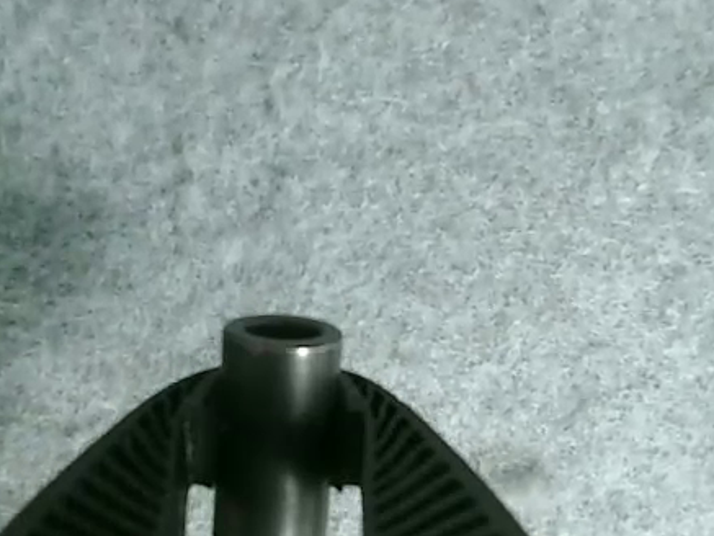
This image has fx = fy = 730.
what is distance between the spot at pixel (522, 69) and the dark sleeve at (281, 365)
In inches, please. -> Just about 5.5 in.
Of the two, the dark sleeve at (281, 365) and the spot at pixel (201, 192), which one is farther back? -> The spot at pixel (201, 192) is the farther one.
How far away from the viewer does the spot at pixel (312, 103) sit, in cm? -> Roughly 19.9 cm.
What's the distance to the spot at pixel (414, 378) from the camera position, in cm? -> It's 20.8 cm away.
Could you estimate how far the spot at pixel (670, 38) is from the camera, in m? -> Depth: 0.228 m.
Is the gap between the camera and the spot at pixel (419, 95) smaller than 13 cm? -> No.
